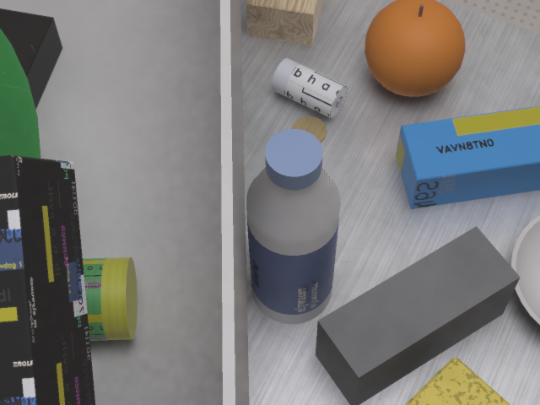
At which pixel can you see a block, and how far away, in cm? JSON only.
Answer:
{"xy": [414, 315], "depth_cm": 56.7}

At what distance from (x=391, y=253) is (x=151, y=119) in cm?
20.2

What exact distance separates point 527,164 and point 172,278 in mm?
248

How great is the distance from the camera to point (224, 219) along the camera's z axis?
41.0 cm

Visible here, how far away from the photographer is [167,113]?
70.8 cm

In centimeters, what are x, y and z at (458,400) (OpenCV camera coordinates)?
(10.9, 11.4, 55.4)

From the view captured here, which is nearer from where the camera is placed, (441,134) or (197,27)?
(441,134)

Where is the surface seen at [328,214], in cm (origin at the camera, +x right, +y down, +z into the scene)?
(3.2, 0.7, 52.9)

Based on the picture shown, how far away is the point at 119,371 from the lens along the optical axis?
1.986 feet

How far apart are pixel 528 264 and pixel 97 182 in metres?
0.300

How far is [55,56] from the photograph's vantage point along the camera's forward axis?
0.729 metres

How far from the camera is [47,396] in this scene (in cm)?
31.2

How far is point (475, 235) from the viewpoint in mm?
594

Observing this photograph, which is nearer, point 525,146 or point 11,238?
point 11,238

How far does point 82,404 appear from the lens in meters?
0.340

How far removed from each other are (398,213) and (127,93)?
0.221 metres

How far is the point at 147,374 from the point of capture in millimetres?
604

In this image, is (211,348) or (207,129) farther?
(207,129)
